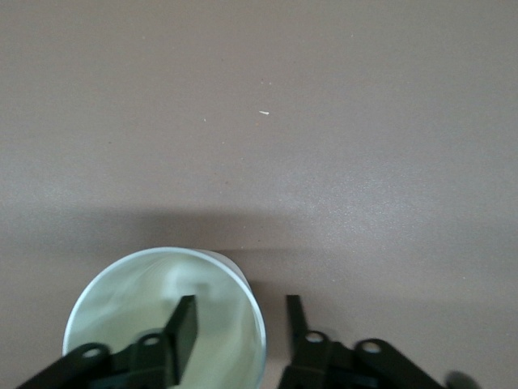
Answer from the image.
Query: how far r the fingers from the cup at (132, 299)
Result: I'd put it at 5.5 cm.
